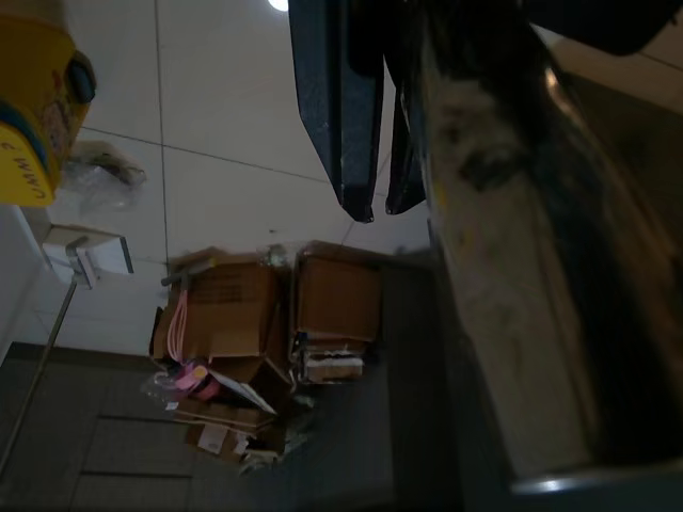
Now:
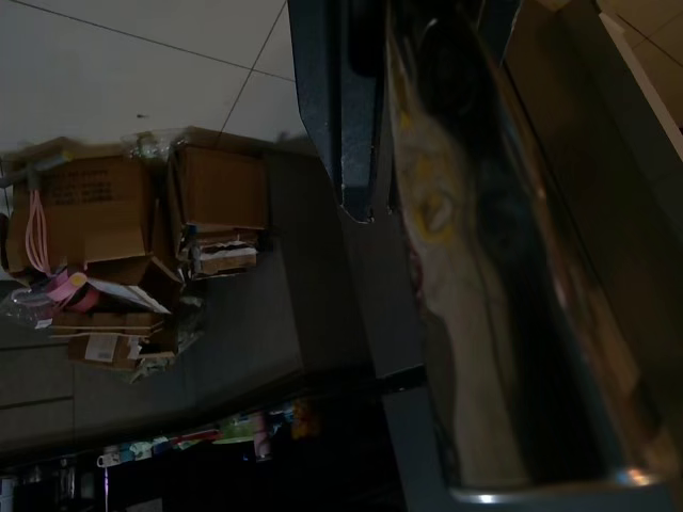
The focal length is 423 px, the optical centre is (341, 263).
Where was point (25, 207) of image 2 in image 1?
[175, 303]
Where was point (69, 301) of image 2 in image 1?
[195, 389]
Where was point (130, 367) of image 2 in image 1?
[235, 461]
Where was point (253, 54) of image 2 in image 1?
hidden
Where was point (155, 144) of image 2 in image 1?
[283, 254]
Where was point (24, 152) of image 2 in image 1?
[183, 257]
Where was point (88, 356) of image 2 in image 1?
[200, 444]
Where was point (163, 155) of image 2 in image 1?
[290, 264]
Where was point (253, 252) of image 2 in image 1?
[359, 363]
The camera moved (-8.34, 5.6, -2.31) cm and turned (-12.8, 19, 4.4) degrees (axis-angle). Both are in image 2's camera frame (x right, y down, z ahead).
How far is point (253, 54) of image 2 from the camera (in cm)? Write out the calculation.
Match in image 1: hidden, so can't triangulate
Depth by eye ≈ 96.4 cm
